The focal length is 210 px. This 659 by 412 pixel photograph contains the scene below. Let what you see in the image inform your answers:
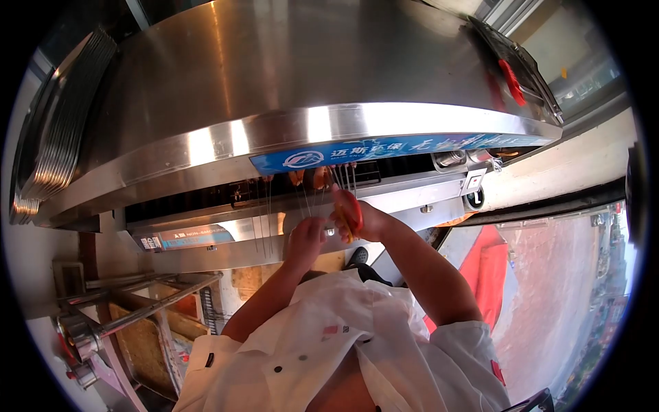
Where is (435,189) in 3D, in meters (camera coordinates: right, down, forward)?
(0.400, -0.025, 0.673)

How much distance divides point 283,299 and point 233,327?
13.2cm

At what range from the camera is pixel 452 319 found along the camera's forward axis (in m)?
0.284

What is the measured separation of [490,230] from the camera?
1814mm

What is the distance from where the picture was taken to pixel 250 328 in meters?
0.352

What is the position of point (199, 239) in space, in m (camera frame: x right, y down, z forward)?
(-0.385, 0.135, 0.571)

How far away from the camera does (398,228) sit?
1.210 ft

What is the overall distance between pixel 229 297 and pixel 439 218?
156.5 centimetres

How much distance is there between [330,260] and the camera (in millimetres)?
1459

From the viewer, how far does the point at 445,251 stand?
64.99 inches

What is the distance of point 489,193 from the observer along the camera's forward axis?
1111 mm

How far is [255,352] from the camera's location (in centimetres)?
23.8

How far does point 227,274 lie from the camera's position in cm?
142.1

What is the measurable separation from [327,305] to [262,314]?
0.466ft

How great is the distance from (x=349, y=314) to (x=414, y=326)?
0.162m

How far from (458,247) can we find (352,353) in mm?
1976

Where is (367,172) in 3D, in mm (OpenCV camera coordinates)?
(133, -71, 611)
